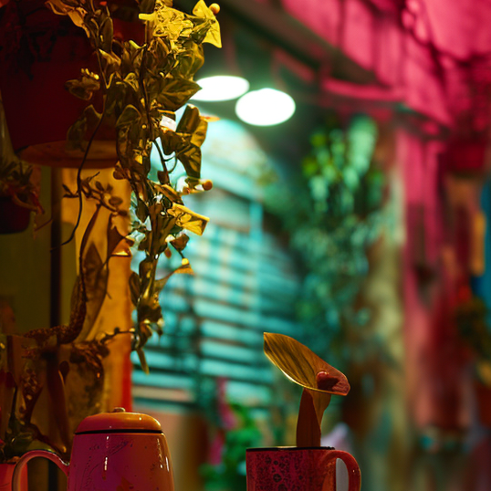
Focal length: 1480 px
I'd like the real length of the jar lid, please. 0.07 m
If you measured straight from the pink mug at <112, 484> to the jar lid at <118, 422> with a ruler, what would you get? 0.06 m
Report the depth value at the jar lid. 1.33 m
